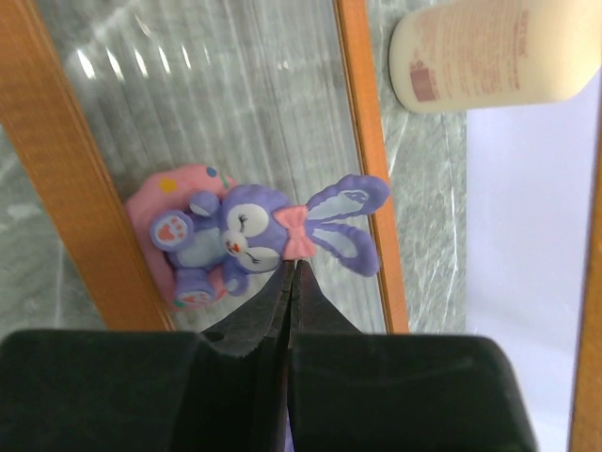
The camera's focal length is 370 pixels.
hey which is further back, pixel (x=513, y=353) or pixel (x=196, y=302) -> pixel (x=513, y=353)
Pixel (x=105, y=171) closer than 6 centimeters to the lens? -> no
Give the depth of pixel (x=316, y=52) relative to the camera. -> 21.5 centimeters
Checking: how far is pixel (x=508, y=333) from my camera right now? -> 49.5 centimeters
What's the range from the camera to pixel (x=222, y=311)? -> 19.1 centimeters
